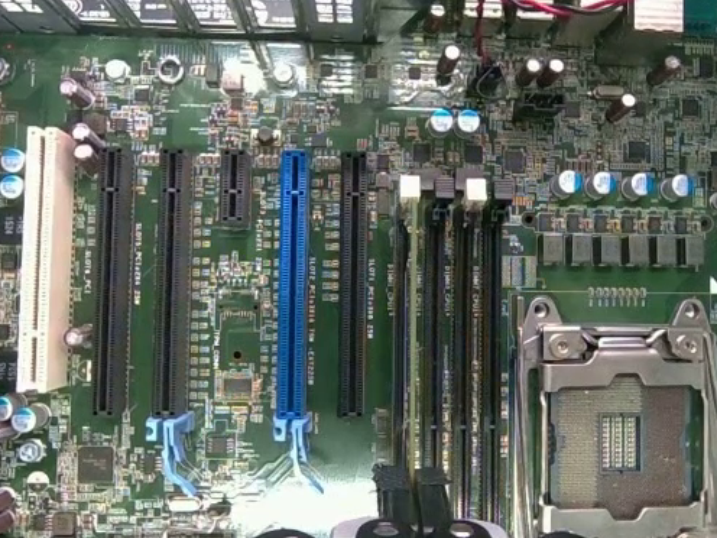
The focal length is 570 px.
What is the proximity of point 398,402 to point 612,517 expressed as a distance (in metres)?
0.086

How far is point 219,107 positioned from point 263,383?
100mm

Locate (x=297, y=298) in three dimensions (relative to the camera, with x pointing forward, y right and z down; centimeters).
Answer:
(19.7, -2.1, 1.0)

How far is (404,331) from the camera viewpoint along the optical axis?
20.2 cm

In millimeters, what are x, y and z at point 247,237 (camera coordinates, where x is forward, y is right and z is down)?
(204, -39, -11)

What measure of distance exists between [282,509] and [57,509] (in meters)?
0.077

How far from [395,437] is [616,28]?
161 mm

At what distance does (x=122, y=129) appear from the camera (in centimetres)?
20.5

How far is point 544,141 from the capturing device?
0.207 metres

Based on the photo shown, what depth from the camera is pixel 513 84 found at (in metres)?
0.208

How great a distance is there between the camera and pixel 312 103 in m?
0.207

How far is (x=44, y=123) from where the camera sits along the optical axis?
205 millimetres

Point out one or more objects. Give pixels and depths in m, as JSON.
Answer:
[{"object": "empty CPU socket", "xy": [625, 425], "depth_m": 0.199}]

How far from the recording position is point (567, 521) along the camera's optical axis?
0.194m

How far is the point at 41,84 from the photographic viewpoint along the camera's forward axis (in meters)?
0.206
